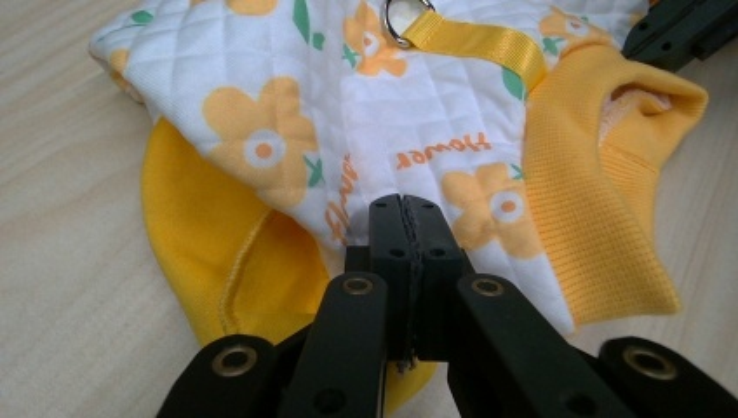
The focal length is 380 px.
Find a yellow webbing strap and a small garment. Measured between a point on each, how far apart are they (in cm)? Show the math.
Yellow webbing strap: at (498, 44), depth ≈ 11.2 cm
Small garment: at (336, 119), depth ≈ 10.4 cm
Offset across the image ≈ 5.4 cm
Depth offset = 11.2 - 10.4 = 0.8 cm
Distance = √(offset across the image² + depth offset²) = √(5.4² + 0.8²) = 5.5 cm
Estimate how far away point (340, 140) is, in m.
0.102
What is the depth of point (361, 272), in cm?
7.4
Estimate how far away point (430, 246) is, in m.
0.080
